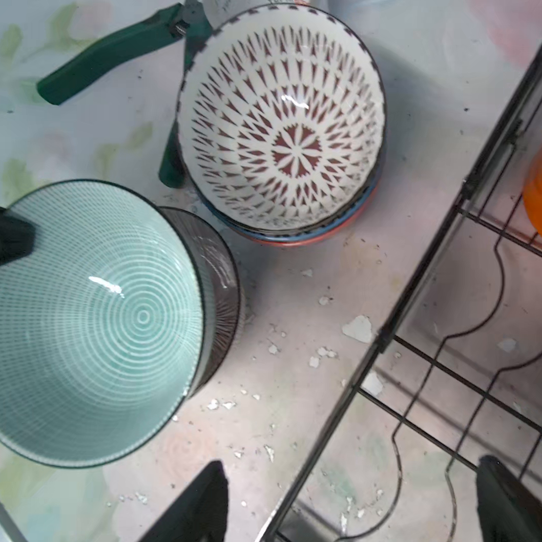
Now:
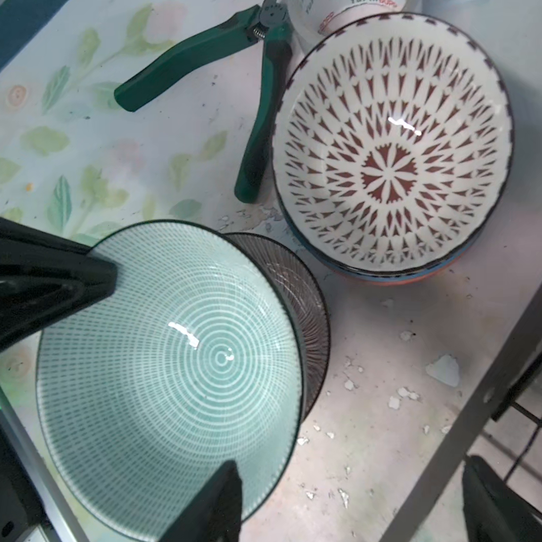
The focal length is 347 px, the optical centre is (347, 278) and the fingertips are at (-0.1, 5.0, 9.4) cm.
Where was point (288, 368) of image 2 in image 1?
[200, 318]
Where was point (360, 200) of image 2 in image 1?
[272, 175]
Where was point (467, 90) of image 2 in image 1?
[352, 72]
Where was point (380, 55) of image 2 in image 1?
[276, 42]
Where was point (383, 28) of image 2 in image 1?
[274, 17]
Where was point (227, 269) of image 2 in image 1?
[144, 230]
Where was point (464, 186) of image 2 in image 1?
[358, 157]
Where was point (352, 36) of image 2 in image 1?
[246, 23]
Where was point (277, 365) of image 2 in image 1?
[194, 315]
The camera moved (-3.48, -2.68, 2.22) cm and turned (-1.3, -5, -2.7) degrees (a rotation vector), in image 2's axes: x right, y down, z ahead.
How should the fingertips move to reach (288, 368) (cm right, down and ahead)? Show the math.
Match in image 1: (200, 318)
Lens distortion: small
With the camera's turn undone = (200, 318) rotated by (1.3, 5, 2.7) degrees = (233, 303)
Parallax in y = 303 - 368 = -65 px
Pixels from centre = 303 - 278 = 25 px
Depth = (focal length * move down - pixels from centre * move ahead) / parallax = (347 * (-2.68) - 25 * 2.22) / (-65) = (-929.96 - 55.5) / (-65) = -985.46 / (-65) = 15.2 cm
Right of the camera: about -2.6 cm
Down from the camera: about 3.7 cm
Offset = (right, down, depth) - fingertips = (-2.6, 3.7, 15.2) - (-0.1, 5.0, 9.4) = (-2.5, -1.3, 5.8) cm
Would the fingertips close on that exact spot? no
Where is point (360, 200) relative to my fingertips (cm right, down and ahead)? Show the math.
Match in image 1: (272, 175)
Lens distortion: small
With the camera's turn undone = (272, 175) rotated by (1.3, 5, 2.7) degrees = (308, 165)
Parallax in x = 308 - 360 = -52 px
Pixels from centre = 308 - 347 = -39 px
Depth = (focal length * move right - pixels from centre * move ahead) / parallax = (347 * (-3.48) - (-39) * 2.22) / (-52) = (-1207.56 - (-86.58)) / (-52) = -1120.98 / (-52) = 21.6 cm
Right of the camera: about 0.8 cm
Down from the camera: about -4.6 cm
Offset = (right, down, depth) - fingertips = (0.8, -4.6, 21.6) - (-0.1, 5.0, 9.4) = (0.9, -9.6, 12.2) cm
Would the fingertips close on that exact spot? no
